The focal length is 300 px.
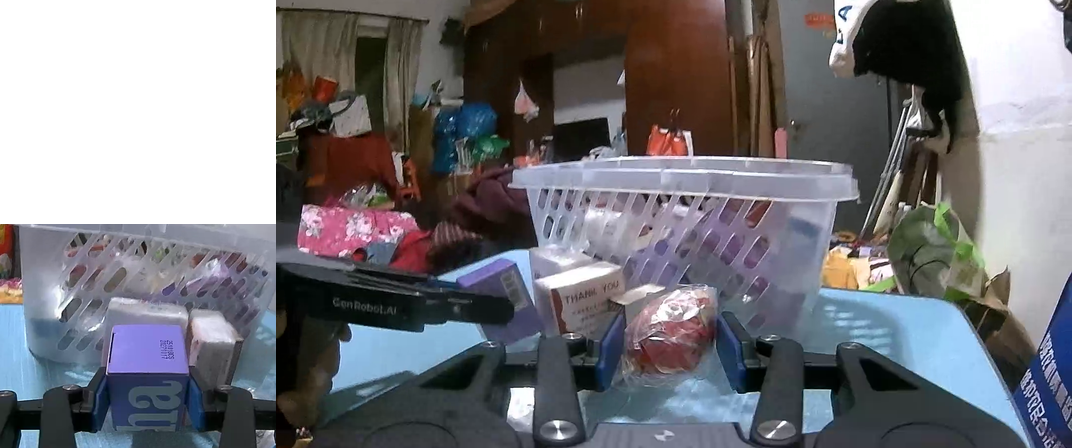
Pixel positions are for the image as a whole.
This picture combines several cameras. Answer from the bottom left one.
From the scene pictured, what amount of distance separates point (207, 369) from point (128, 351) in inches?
2.22

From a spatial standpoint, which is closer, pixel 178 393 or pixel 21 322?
pixel 178 393

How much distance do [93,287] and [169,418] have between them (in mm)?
123

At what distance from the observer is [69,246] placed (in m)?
0.20

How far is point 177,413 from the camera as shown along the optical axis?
14.1 centimetres

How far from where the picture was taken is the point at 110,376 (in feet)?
0.43

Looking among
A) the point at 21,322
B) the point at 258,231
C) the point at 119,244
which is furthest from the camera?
the point at 258,231

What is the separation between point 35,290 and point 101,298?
52 millimetres

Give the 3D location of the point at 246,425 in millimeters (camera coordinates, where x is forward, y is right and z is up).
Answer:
(78, 30, -25)

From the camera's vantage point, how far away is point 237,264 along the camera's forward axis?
25.3cm

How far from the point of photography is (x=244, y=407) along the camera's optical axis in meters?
0.09

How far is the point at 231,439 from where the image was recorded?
71 mm

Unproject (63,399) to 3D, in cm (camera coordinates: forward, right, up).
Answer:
(10.0, -2.5, -2.2)

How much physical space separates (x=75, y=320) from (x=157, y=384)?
0.13 meters

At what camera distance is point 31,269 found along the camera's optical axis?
213mm

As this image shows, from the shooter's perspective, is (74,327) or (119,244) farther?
(74,327)

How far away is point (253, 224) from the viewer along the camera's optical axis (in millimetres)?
975
